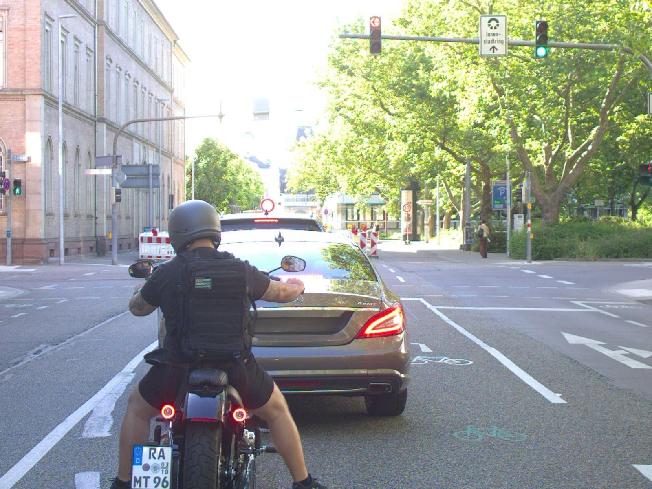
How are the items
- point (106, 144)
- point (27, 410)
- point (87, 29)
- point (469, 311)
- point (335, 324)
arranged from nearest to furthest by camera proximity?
point (335, 324) < point (27, 410) < point (469, 311) < point (87, 29) < point (106, 144)

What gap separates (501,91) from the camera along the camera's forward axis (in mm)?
55310

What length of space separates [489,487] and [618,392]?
15.5 ft

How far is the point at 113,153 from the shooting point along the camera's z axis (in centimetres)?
6064

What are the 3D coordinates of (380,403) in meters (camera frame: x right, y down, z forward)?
(0.42, 1.23, 10.90)

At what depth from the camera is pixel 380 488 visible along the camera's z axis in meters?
8.03

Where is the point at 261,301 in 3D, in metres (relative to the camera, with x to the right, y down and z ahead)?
(-0.32, 0.28, 6.95)

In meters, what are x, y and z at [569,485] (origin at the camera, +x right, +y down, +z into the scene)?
(1.43, 1.41, 8.23)

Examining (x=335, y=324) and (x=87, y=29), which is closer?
(x=335, y=324)

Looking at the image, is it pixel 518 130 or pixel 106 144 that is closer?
pixel 518 130

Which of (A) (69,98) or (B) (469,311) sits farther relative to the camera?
(A) (69,98)

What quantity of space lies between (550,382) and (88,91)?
4481 centimetres

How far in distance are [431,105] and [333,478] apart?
63.3m

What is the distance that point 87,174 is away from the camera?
55.4 m

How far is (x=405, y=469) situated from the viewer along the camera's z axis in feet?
28.4

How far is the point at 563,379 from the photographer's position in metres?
13.6

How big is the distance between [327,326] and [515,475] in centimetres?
189

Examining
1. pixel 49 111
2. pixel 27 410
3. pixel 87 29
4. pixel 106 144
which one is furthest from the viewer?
pixel 106 144

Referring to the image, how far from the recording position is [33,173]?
158 ft

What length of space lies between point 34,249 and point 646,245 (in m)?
22.5

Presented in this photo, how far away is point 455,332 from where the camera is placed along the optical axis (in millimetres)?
19069

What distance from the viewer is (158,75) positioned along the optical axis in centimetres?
7603

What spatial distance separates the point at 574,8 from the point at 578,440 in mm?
40933
